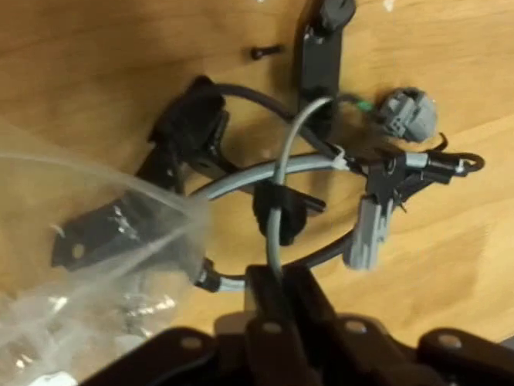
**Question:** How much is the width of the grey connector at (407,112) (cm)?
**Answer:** 3.3 cm

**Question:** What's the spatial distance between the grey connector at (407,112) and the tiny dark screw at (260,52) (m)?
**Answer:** 0.092 m

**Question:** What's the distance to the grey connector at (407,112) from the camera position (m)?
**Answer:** 0.302 m

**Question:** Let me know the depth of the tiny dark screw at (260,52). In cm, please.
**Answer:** 26.7 cm

